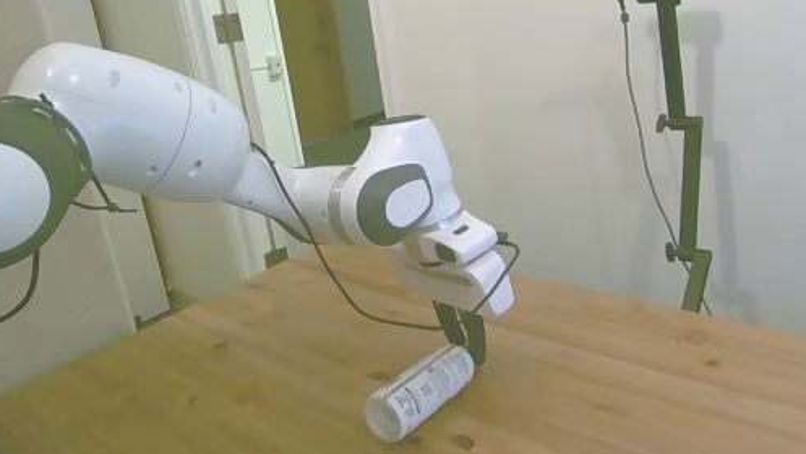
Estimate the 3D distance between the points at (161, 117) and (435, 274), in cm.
43.2
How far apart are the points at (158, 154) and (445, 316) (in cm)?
47.9
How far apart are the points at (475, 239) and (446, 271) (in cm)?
7.8
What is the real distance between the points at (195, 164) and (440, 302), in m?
0.43
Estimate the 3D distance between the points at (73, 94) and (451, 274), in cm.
48.0
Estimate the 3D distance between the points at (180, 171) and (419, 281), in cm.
41.6
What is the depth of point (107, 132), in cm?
48.0
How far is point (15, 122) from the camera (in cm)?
40.1
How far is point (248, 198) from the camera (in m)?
0.70
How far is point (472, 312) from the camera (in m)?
0.81
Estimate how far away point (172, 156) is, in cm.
51.5
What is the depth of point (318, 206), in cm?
72.9
